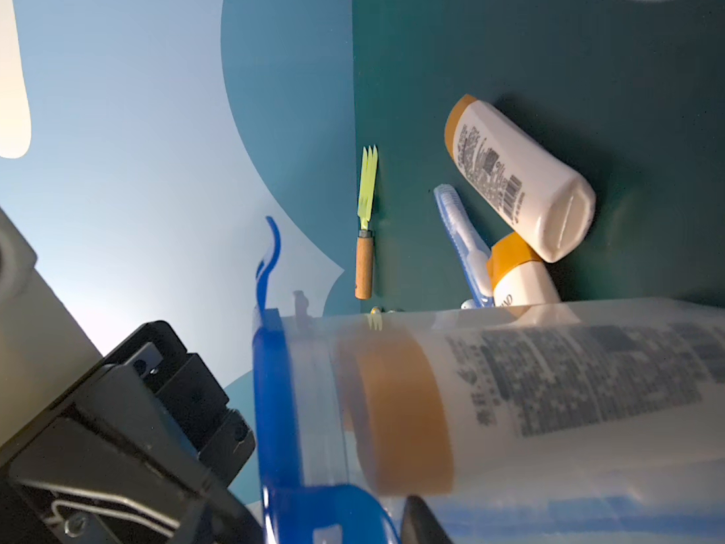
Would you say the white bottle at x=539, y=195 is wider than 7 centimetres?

No

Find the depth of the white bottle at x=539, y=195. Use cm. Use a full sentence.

The white bottle at x=539, y=195 lies at roughly 18.9 centimetres from the camera.

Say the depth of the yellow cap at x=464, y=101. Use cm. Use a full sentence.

The depth of the yellow cap at x=464, y=101 is 25.8 centimetres.

